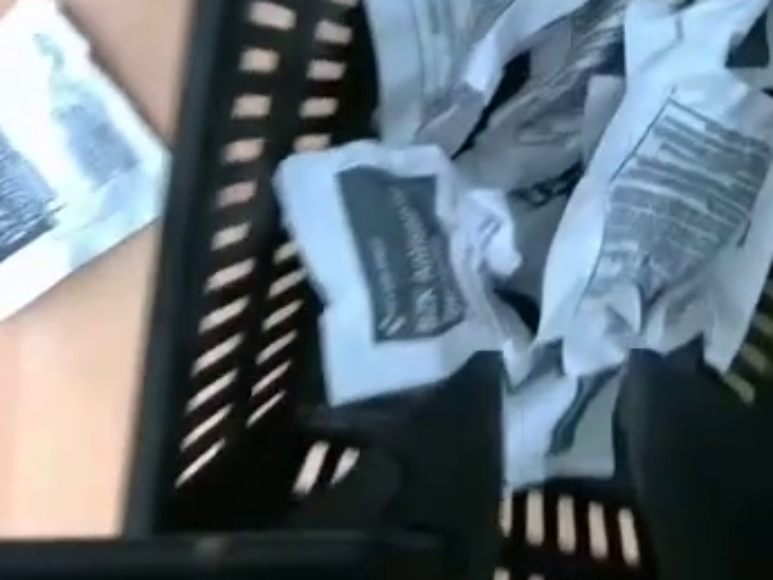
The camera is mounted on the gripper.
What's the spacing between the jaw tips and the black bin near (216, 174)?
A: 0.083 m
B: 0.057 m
B

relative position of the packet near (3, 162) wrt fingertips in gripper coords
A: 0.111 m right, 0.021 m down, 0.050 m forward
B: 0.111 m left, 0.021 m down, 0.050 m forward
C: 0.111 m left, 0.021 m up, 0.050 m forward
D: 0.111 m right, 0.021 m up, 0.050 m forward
C

